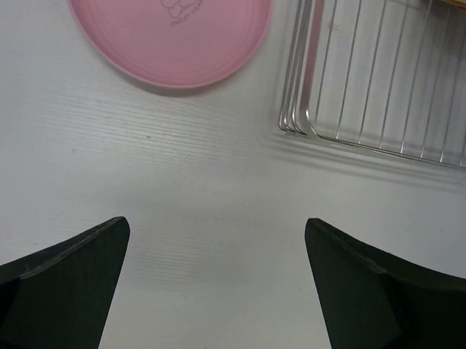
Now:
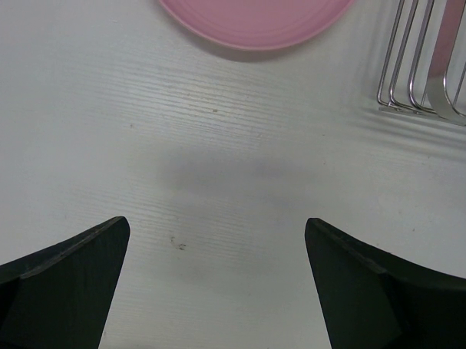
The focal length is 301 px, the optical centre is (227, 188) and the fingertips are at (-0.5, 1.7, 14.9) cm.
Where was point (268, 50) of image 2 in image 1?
[191, 87]
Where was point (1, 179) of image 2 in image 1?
out of view
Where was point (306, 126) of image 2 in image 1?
[227, 149]
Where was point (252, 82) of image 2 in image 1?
[179, 113]
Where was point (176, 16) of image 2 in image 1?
[110, 60]
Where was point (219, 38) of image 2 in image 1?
[148, 78]
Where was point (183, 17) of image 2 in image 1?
[117, 60]
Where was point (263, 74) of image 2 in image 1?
[188, 106]
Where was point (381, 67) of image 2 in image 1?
[282, 100]
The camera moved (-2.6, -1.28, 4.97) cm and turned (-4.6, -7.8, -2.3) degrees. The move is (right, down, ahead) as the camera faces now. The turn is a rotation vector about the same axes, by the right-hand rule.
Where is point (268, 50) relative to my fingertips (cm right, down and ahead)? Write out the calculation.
Same point in image 1: (191, 87)
Lens distortion: small
Corrected for the turn = (191, 87) rotated by (4.6, 7.8, 2.3) degrees = (236, 59)
Disparity in x = 236 - 268 = -32 px
Pixels from centre = 236 - 227 = 9 px
Depth = (focal length × move right - pixels from centre × move ahead) / disparity = (301 × (-2.6) - 9 × 4.97) / (-32) = (-782.6 - 44.73) / (-32) = -827.33 / (-32) = 25.9 cm
Right of the camera = (x - centre x) × depth / focal length = (268 - 227) × 25.9 / 301 = 3.5 cm
Down from the camera = (y - centre y) × depth / focal length = (50 - 188) × 25.9 / 301 = -11.9 cm
From the fingertips = (right, down, depth) - fingertips = (3.5, -11.9, 25.9) - (-0.5, 1.7, 14.9) = (4.0, -13.6, 11.0) cm
Is that point where the fingertips would close? no
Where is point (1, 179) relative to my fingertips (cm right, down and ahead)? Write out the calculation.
Same point in image 1: out of view, so can't triangulate
Depth by eye ≈ 26.1 cm
Right of the camera ≈ -20.0 cm
Down from the camera ≈ -0.8 cm
From the fingertips = (right, down, depth) - fingertips = (-20.0, -0.8, 26.1) - (-0.5, 1.7, 14.9) = (-19.5, -2.5, 11.2) cm
Is that point where the fingertips would close? no
